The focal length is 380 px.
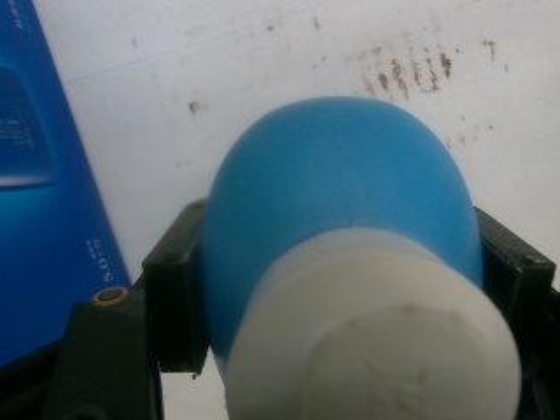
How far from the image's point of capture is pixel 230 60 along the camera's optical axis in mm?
264

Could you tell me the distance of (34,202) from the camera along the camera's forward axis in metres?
0.212

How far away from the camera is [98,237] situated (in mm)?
266

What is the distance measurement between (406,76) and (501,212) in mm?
126

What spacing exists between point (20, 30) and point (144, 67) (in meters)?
0.072

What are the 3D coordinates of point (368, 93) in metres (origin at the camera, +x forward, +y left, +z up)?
(0.267, -0.063, 0.082)

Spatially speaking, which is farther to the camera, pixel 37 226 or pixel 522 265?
pixel 37 226

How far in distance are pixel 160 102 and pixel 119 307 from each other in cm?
22.8

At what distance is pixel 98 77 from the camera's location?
26.7 centimetres

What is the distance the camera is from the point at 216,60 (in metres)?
0.264

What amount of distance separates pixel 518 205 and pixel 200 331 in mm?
283

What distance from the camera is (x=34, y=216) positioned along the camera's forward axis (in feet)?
0.690

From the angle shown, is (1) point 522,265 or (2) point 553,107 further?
(2) point 553,107

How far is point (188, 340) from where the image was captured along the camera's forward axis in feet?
0.260

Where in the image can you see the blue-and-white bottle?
[342, 263]

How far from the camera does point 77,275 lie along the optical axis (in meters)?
0.235

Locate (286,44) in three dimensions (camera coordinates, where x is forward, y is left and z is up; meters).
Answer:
(0.261, -0.004, 0.114)
